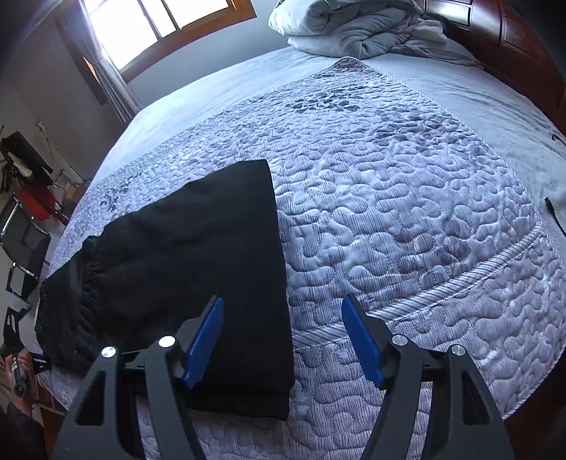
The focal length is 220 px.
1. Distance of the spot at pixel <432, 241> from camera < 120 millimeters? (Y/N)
N.
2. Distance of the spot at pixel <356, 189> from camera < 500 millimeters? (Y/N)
Y.
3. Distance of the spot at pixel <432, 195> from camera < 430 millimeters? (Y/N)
Y.
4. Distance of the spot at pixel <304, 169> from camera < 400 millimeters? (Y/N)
Y.
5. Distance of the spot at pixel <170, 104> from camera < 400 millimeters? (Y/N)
N.
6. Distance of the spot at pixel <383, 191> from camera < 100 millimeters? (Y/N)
N.
